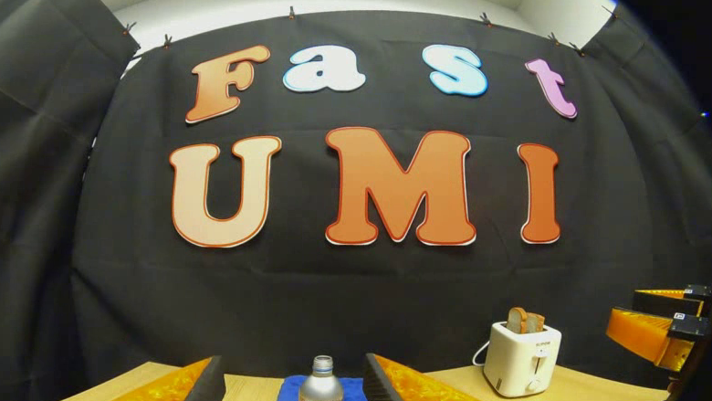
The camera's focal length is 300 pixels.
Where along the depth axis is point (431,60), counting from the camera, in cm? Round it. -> about 75cm
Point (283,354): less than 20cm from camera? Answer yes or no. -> no
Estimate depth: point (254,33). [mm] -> about 787mm
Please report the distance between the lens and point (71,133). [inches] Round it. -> about 20in
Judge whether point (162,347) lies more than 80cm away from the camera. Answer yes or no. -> no
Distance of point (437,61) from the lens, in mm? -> about 749mm
